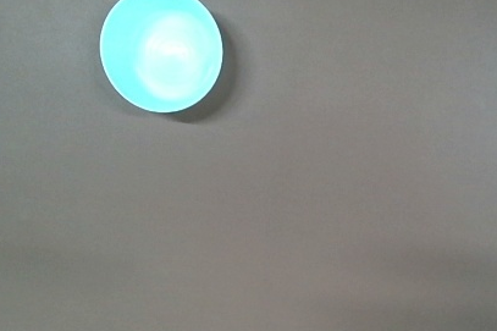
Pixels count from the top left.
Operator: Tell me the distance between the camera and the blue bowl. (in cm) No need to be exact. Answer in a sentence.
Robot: The range from the camera to the blue bowl is 49 cm.
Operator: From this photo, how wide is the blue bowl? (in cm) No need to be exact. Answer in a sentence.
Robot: From the image, the width of the blue bowl is estimated at 12 cm.
